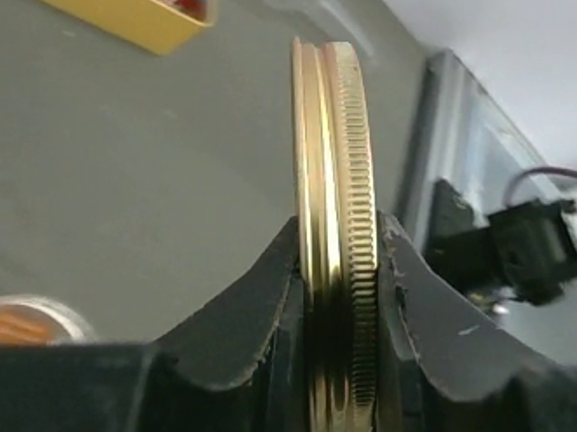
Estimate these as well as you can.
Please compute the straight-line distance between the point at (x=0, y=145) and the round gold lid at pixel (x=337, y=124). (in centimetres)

They're about 32.8 cm apart.

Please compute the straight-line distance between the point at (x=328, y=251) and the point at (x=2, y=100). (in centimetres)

They're about 34.7 cm apart.

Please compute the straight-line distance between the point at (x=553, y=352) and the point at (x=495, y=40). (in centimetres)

They're about 37.6 cm apart.

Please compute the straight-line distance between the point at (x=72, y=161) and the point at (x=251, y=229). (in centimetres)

They're about 14.6 cm apart.

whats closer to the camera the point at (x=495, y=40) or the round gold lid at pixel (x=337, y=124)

That would be the round gold lid at pixel (x=337, y=124).

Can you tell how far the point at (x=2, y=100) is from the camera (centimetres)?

The depth is 39.8 cm.

